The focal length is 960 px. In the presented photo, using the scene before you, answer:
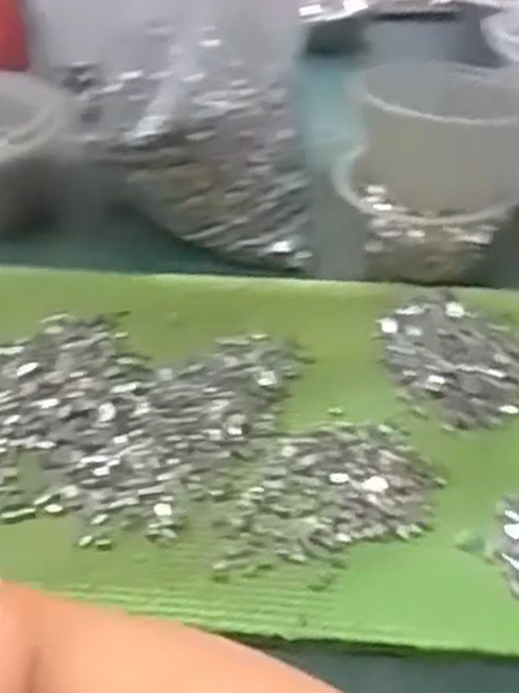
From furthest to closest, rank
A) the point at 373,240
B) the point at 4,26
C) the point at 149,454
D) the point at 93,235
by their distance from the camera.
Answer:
the point at 4,26
the point at 93,235
the point at 373,240
the point at 149,454

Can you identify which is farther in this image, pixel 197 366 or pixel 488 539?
pixel 197 366

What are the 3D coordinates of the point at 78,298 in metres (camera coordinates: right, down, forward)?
(-0.109, -0.028, 0.614)

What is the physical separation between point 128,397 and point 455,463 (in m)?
0.175

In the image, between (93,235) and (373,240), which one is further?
(93,235)

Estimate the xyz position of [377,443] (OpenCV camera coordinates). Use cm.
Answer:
(5.8, 4.8, 47.1)

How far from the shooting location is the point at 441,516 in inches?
16.91

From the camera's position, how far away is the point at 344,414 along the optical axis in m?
0.495

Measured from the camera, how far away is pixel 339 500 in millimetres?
442

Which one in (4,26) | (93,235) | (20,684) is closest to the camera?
(20,684)

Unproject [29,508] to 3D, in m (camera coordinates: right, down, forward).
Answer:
(-0.106, 0.076, 0.459)

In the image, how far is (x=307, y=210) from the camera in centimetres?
63.9

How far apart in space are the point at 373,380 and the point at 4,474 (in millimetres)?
192

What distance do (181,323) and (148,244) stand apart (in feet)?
0.353

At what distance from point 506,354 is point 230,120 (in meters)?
0.220

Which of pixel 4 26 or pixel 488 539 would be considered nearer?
pixel 488 539

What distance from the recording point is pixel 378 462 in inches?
17.99

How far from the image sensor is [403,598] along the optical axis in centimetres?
39.5

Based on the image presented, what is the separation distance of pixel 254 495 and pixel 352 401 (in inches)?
3.30

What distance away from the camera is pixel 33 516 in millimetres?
456

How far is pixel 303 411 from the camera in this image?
1.640 ft

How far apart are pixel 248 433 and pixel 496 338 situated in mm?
150

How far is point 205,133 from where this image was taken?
59.4cm
